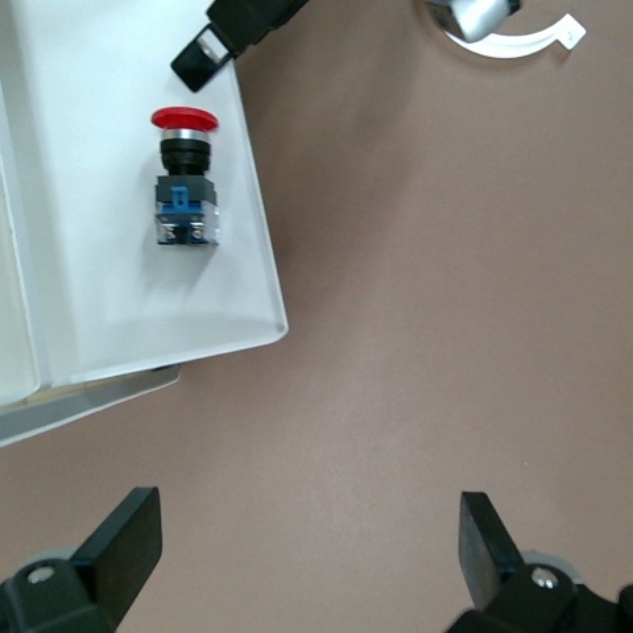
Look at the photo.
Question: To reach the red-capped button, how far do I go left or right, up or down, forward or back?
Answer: Left: 9.3 cm; up: 16.0 cm; forward: 15.2 cm.

